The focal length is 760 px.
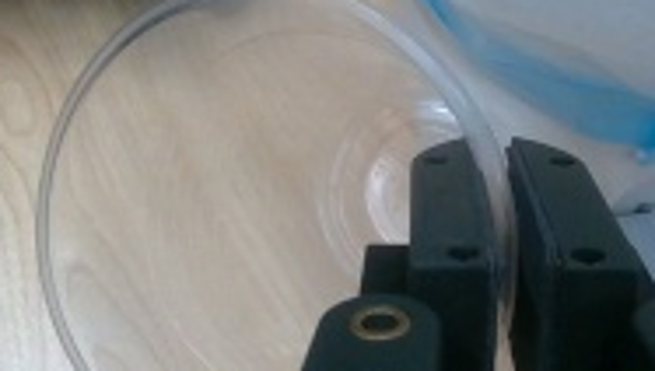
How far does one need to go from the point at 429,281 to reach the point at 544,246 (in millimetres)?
13

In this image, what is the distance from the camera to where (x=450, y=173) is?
0.103 meters

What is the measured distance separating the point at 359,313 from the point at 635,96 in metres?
0.090

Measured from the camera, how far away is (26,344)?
0.766ft

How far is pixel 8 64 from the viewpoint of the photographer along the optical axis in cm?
28.1

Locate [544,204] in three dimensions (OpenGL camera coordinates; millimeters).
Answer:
(26, -2, -88)

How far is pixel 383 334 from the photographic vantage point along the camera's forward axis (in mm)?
72

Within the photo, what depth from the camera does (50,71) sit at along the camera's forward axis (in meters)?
0.279

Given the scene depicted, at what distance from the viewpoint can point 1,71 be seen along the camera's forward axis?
0.917 ft

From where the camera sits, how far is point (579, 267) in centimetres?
7.5

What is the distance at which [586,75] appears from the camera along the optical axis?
0.452 feet

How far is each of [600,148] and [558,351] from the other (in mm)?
97

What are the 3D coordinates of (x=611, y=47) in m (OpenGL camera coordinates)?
(0.048, 0.023, -0.122)

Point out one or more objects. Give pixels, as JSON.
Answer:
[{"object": "clear plastic cup", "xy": [215, 208]}]
